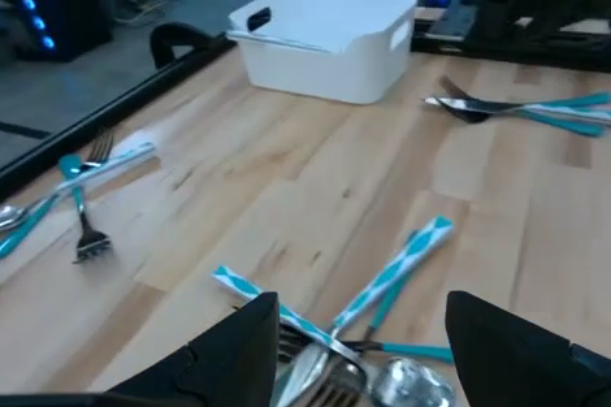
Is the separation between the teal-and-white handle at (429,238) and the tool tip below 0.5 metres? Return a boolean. True
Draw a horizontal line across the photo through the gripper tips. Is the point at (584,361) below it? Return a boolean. True
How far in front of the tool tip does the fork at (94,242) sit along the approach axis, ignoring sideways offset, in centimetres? Around 22.2 centimetres
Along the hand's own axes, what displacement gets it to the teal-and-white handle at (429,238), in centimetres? 6.5 centimetres right, 4.9 centimetres down, 19.1 centimetres forward
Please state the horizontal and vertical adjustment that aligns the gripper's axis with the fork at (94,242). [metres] 0.199 metres left, 0.064 metres down
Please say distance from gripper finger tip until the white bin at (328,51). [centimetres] Around 40.6 centimetres
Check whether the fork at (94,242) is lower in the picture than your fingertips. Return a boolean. False
